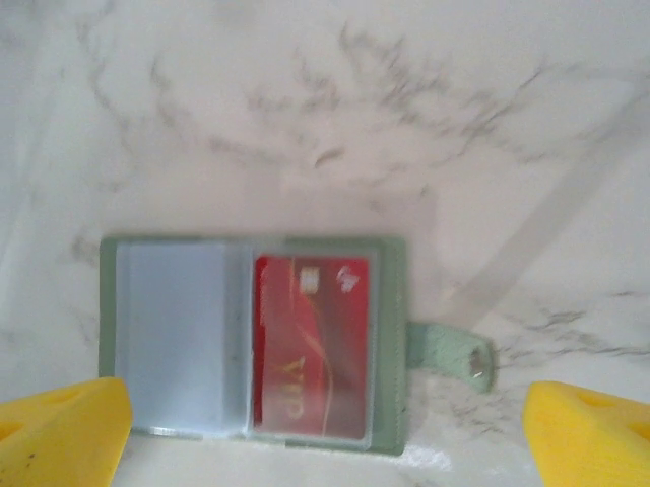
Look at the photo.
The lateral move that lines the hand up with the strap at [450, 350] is 5.7 centimeters right.
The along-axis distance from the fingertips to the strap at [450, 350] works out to 8.0 centimeters.
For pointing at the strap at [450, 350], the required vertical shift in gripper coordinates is down.
